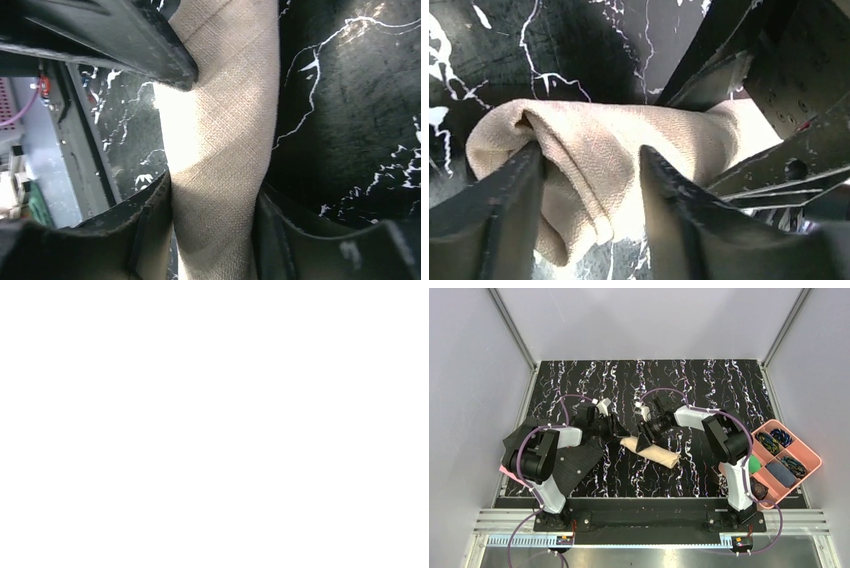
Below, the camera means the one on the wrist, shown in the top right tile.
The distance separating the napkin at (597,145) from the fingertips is 0.4cm.
